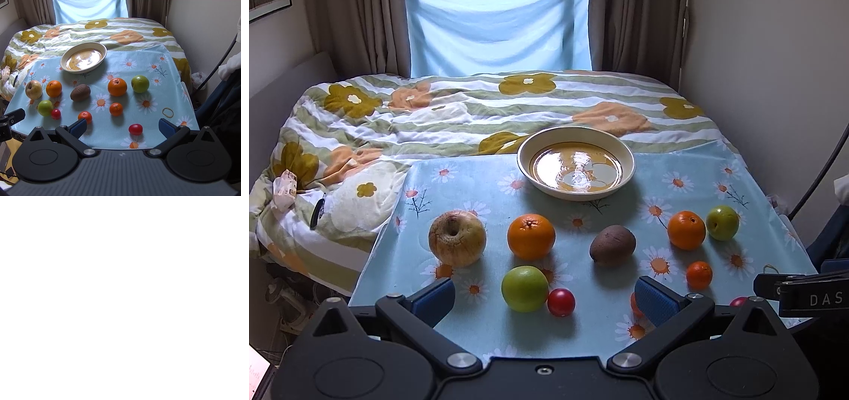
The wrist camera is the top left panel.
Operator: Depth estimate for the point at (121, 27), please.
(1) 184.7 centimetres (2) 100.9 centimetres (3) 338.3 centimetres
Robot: (2)
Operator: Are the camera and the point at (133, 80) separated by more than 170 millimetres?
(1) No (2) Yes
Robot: (2)
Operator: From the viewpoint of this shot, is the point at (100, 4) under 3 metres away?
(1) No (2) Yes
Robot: (2)
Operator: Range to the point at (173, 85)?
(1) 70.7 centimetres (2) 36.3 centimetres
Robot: (2)
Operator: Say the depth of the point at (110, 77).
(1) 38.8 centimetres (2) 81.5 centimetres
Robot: (1)
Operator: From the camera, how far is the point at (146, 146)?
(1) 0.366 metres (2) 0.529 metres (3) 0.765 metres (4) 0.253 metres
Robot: (4)
